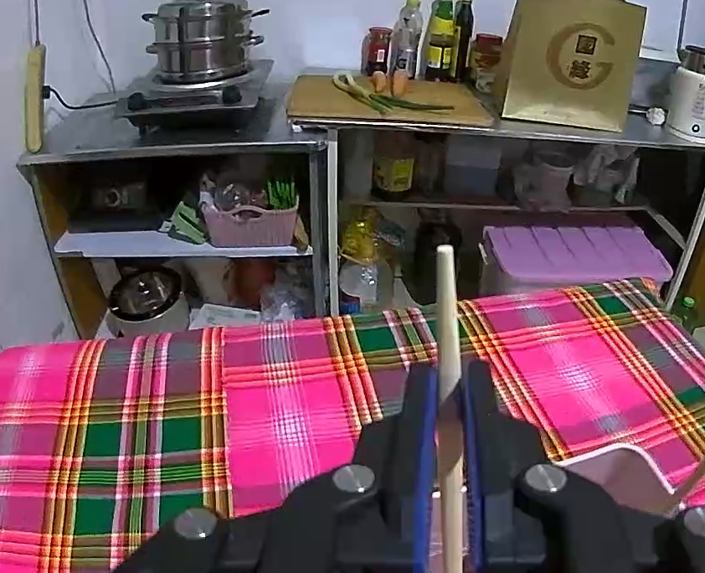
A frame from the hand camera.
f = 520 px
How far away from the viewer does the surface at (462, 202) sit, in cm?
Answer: Around 143.6 centimeters.
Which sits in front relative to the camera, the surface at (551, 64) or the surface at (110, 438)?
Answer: The surface at (110, 438).
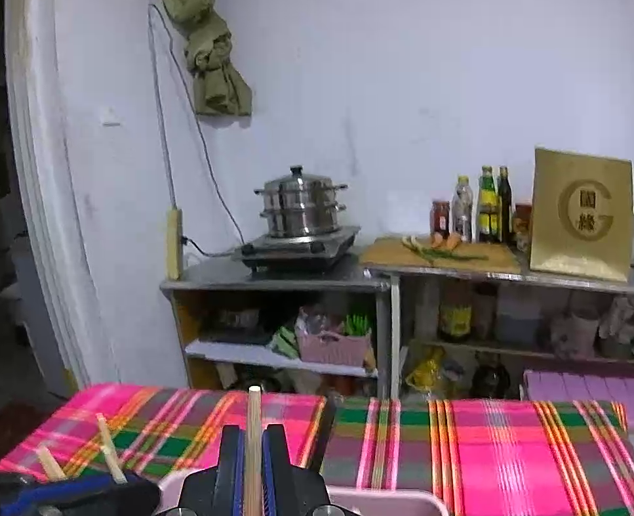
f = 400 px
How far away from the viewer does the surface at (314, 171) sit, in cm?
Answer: Around 153.2 centimeters.
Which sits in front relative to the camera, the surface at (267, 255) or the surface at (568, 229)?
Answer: The surface at (568, 229).
